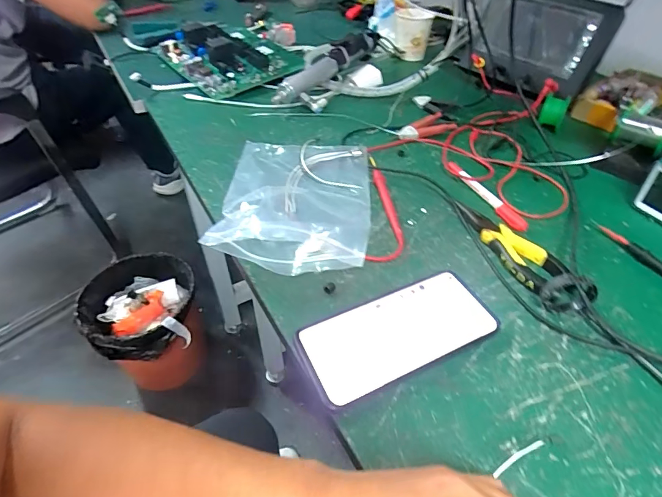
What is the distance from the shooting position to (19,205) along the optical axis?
1.786 meters

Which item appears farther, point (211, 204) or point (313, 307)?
point (211, 204)

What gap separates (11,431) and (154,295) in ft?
2.958

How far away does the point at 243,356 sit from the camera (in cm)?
124.7

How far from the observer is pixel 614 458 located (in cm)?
28.4

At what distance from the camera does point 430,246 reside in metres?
0.439

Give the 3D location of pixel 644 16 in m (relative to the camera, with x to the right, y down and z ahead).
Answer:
(0.490, -0.362, 0.607)

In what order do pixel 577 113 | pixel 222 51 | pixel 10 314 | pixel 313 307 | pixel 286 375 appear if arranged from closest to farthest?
pixel 313 307 → pixel 577 113 → pixel 222 51 → pixel 286 375 → pixel 10 314

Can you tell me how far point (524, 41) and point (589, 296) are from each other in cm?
62.7

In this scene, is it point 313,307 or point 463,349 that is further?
point 313,307

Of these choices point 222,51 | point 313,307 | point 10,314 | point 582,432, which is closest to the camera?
point 582,432

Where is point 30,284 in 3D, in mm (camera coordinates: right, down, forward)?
(-1080, 125, 1597)

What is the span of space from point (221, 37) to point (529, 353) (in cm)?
71.5

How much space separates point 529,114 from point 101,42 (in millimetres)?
911

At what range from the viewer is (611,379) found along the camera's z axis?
0.325 meters

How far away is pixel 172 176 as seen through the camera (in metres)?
1.809

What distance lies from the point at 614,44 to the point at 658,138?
0.853 feet

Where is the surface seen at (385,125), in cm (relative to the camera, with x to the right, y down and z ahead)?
(8.4, -18.8, 62.5)

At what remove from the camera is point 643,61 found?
2.200ft

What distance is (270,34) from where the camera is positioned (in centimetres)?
88.6

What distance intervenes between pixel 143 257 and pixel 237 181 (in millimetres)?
778

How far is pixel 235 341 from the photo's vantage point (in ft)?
4.185
